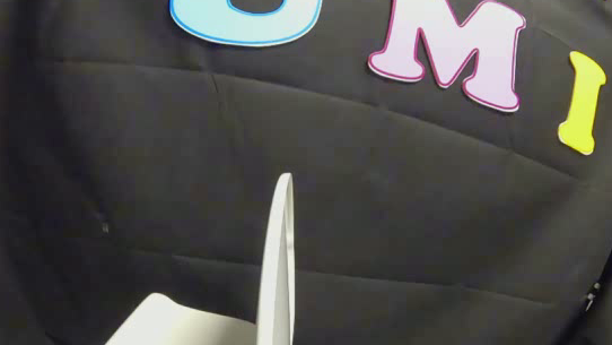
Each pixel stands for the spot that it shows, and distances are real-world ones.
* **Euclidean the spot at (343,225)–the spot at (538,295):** 0.638 m
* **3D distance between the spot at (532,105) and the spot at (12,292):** 1.342 m
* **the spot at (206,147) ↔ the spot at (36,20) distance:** 0.522 m
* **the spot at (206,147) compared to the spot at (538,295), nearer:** the spot at (206,147)
